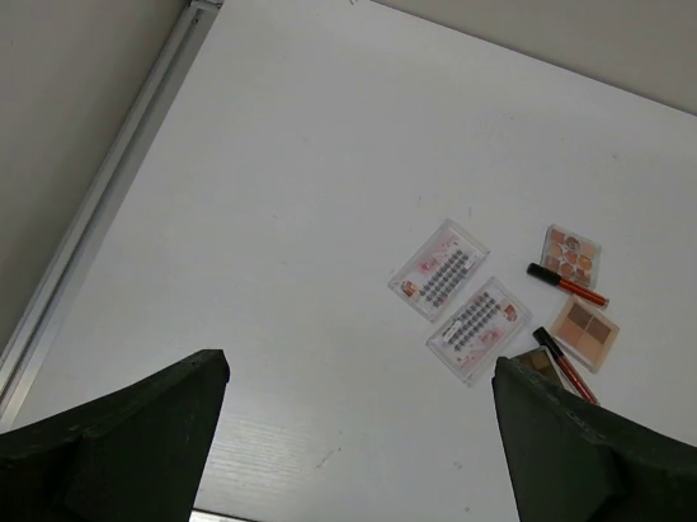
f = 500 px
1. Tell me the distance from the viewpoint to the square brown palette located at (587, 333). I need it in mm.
About 570 millimetres
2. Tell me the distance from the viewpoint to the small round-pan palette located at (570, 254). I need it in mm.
About 609 millimetres
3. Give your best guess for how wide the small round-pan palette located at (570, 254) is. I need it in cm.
About 7.2 centimetres
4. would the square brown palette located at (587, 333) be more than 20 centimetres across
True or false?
False
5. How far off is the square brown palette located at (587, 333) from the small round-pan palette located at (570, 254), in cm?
About 10.3 centimetres
